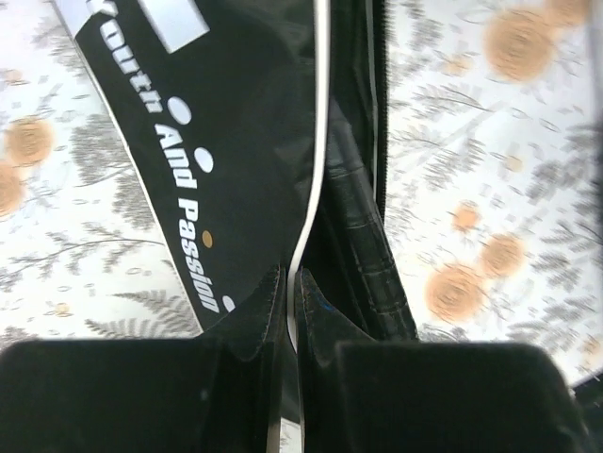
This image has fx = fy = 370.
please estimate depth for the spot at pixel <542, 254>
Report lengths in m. 0.257 m
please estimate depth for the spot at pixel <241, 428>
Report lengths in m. 0.060 m
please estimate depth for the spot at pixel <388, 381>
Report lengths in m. 0.034 m
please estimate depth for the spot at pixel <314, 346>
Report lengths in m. 0.074 m
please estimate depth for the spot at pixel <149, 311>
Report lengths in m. 0.259 m
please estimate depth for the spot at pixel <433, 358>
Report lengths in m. 0.033 m
